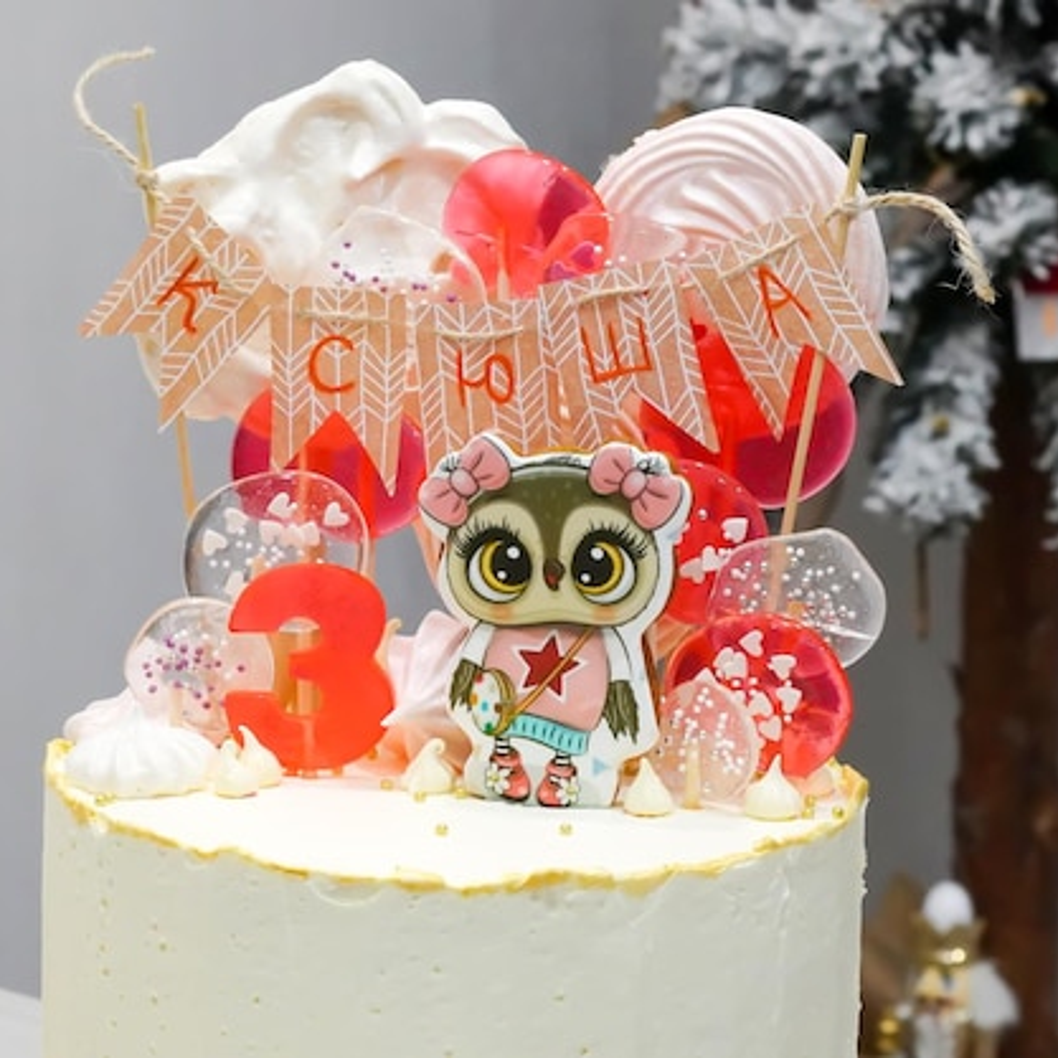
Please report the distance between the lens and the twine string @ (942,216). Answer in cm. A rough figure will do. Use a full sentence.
Relative to the camera, the twine string @ (942,216) sits at a depth of 65 centimetres.

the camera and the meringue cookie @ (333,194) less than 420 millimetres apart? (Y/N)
N

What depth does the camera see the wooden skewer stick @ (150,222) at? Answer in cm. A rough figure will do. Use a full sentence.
The wooden skewer stick @ (150,222) is at a depth of 68 centimetres.

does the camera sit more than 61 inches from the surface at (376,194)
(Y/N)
N

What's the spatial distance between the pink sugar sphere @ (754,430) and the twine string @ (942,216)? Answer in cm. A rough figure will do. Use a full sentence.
The 3D distance between the pink sugar sphere @ (754,430) and the twine string @ (942,216) comes to 8 centimetres.

